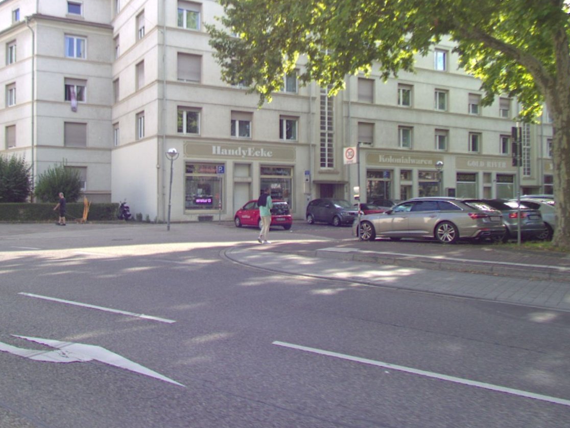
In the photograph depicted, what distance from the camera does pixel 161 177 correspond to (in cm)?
2767

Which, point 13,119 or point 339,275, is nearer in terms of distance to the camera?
point 339,275

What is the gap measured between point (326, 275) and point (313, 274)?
0.25 metres

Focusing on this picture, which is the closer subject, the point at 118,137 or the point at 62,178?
the point at 62,178

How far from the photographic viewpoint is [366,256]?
1284 centimetres

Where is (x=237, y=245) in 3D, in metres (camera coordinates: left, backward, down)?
(1.55, -16.36, 0.99)

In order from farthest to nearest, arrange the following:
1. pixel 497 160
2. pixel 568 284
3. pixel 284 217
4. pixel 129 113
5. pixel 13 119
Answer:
pixel 497 160
pixel 13 119
pixel 129 113
pixel 284 217
pixel 568 284

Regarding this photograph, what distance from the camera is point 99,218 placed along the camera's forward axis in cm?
2630

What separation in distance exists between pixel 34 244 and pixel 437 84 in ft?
109

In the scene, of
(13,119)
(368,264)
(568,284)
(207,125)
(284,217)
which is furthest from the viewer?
(13,119)

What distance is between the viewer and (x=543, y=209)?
1938cm

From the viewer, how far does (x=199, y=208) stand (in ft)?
96.7

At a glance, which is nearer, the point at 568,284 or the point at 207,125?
the point at 568,284

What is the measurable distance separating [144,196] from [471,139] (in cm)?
2730

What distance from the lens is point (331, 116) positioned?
35615mm

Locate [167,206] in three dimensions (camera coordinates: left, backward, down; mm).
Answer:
(6551, -27979, -356)

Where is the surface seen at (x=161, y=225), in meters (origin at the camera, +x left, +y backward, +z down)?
(6.84, -27.74, 0.66)

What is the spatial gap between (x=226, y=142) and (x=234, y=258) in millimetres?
18435

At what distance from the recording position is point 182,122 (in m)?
28.6

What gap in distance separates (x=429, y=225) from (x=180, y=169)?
15.7m

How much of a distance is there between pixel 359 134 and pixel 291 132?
544 cm

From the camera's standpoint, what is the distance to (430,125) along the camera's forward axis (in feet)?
132

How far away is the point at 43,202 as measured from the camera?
2735 cm
